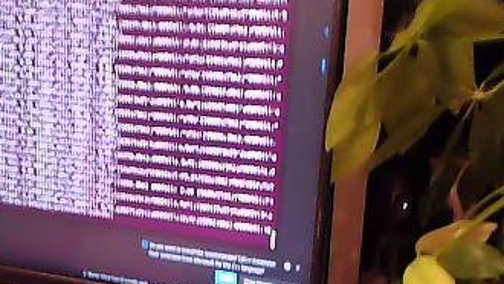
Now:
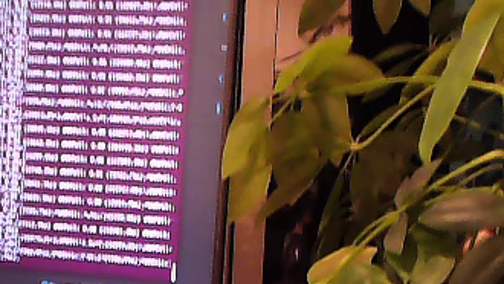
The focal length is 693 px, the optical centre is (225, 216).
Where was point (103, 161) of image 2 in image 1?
[199, 120]
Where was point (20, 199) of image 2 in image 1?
[117, 157]
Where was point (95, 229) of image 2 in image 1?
[192, 191]
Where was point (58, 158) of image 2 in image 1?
[152, 116]
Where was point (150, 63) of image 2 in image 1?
[248, 13]
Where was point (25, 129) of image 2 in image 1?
[117, 84]
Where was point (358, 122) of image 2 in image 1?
[483, 69]
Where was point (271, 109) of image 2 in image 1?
[381, 63]
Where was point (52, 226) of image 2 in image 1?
[150, 186]
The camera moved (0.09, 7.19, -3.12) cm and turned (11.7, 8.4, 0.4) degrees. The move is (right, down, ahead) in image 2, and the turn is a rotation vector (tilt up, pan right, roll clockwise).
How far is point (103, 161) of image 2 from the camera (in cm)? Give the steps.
Match in image 1: (199, 120)
Lens distortion: small
Corrected for the turn = (199, 120) rotated by (-11.7, -8.4, -0.4) degrees = (96, 263)
Disparity in y = 263 - 161 = 102 px
Pixels from centre = 263 - 216 = 47 px
Depth = (focal length * move down - pixels from centre * move ahead) / disparity = (693 * 7.19 - 47 * (-3.12)) / 102 = (4982.67 - (-146.64)) / 102 = 5129.31 / 102 = 50.3 cm
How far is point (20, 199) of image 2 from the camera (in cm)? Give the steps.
Match in image 1: (117, 157)
Lens distortion: small
Corrected for the turn = (117, 157) rotated by (-11.7, -8.4, -0.4) degrees = (9, 301)
Disparity in y = 301 - 199 = 102 px
Pixels from centre = 301 - 216 = 85 px
Depth = (focal length * move down - pixels from centre * move ahead) / disparity = (693 * 7.19 - 85 * (-3.12)) / 102 = (4982.67 - (-265.2)) / 102 = 5247.87 / 102 = 51.4 cm
